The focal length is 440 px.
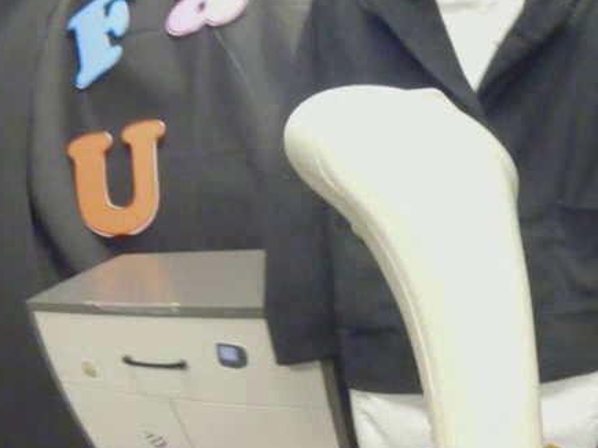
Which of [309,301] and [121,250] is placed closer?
[309,301]

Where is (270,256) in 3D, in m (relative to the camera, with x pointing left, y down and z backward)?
(0.033, 0.039, -0.497)

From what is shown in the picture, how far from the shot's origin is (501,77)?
445mm

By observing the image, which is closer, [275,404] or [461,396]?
[461,396]

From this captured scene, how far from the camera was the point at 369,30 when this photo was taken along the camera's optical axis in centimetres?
48.5

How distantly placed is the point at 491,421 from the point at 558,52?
1.677 feet

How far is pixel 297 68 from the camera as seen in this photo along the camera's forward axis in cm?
51.2

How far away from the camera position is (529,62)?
440 millimetres

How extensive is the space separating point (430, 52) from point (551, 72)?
0.146 meters

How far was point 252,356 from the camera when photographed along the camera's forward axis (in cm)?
54.2

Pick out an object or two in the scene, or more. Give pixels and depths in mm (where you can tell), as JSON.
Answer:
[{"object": "white garment", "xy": [481, 35], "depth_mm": 461}, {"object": "cream garment steamer", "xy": [435, 325]}, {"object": "black jacket", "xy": [571, 175], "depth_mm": 425}, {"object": "grey cabinet", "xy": [186, 395], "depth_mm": 585}]

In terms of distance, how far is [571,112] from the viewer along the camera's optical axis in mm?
426

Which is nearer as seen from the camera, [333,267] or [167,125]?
[333,267]

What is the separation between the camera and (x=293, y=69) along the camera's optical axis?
0.517 metres

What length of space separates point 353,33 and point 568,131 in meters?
0.289

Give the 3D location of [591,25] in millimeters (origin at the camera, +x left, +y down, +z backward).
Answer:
(-327, -311, -422)

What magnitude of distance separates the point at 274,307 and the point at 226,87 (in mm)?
690

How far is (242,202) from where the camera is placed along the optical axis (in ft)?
3.305
